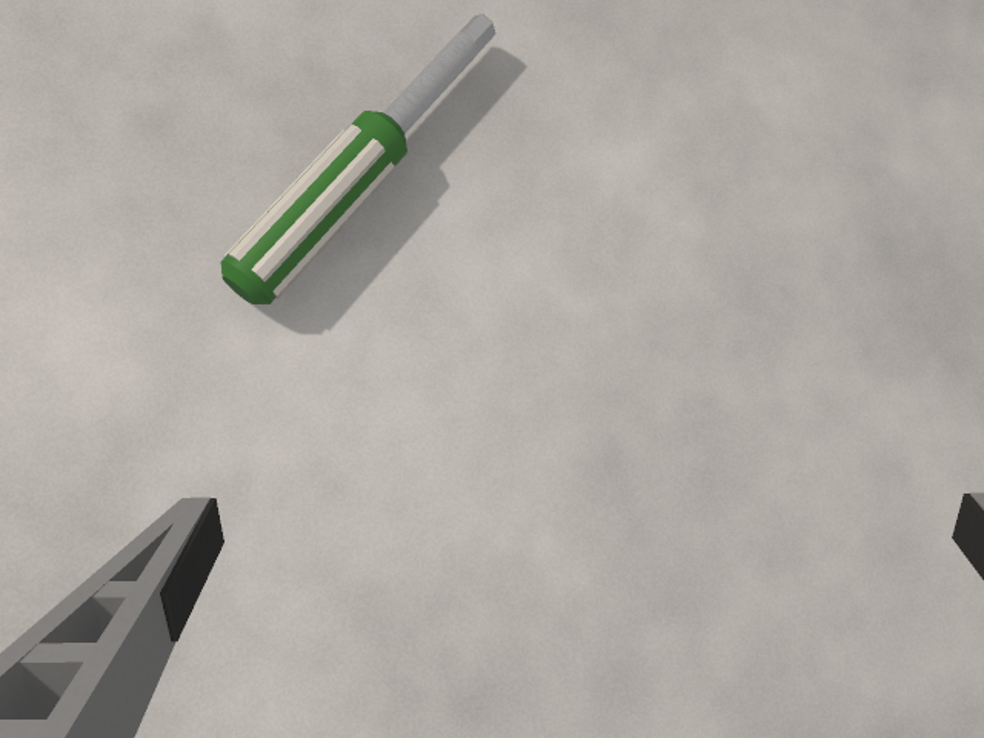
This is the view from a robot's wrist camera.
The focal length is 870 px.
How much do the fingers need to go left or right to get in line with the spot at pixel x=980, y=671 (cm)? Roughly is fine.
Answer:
Maybe 14 centimeters to the right.
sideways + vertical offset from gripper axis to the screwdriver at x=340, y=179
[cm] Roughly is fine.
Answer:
6 centimeters to the left and 1 centimeter up should do it.
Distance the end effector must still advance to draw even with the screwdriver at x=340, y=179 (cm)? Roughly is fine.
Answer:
15 centimeters along the approach axis.
